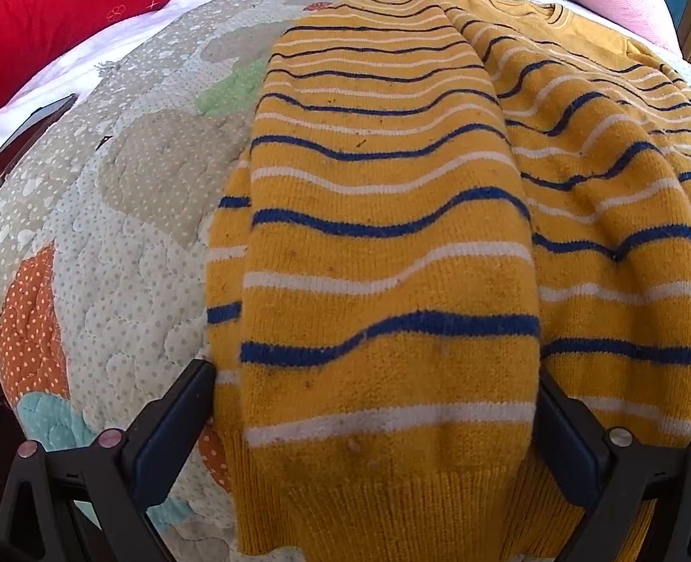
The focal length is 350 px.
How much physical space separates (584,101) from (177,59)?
0.315m

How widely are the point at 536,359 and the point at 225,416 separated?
0.087 metres

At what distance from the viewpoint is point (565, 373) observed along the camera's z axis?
9.2 cm

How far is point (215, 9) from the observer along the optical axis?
1.030 feet

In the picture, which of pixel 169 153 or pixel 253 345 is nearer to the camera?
pixel 253 345

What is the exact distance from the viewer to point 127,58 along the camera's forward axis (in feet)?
0.825

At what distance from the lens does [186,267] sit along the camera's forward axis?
0.404ft

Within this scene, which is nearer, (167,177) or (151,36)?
(167,177)

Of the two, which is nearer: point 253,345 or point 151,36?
point 253,345

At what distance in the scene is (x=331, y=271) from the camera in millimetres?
95

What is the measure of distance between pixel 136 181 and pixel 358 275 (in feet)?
0.430

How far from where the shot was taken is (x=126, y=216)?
137mm

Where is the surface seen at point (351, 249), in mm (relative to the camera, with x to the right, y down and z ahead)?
(2, -9, 99)

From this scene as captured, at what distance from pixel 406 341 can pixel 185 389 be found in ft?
0.204

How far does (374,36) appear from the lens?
8.08 inches

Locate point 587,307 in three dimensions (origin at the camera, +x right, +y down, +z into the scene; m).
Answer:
(0.084, 0.011, 0.100)

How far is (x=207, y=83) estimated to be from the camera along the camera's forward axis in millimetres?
206

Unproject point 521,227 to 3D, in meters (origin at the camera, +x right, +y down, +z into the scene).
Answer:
(0.051, -0.015, 0.090)

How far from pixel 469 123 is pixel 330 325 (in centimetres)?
9.7

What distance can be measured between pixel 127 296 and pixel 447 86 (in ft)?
0.575

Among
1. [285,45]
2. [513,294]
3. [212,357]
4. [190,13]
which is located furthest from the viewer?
[190,13]

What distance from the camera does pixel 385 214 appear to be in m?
0.107

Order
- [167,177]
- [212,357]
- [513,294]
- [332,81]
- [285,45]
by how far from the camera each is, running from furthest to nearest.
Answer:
1. [285,45]
2. [332,81]
3. [167,177]
4. [212,357]
5. [513,294]
